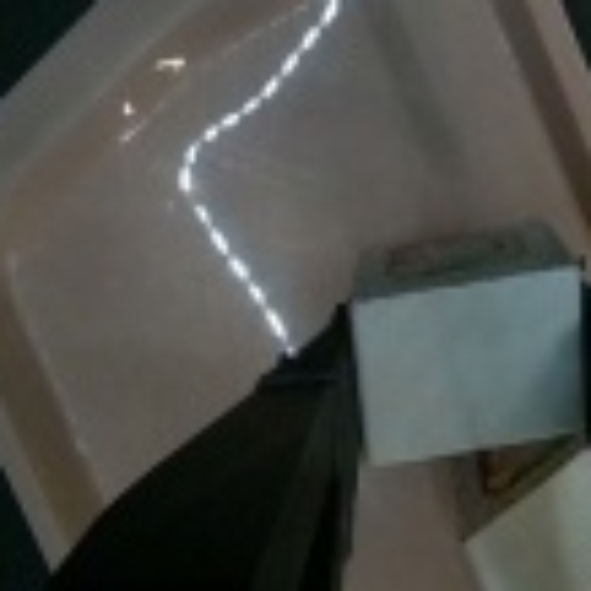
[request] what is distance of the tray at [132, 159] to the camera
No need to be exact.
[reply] 184 mm
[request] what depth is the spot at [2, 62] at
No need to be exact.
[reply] 192 mm
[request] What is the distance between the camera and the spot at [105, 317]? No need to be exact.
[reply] 191 mm
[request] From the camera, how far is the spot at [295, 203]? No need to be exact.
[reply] 179 mm
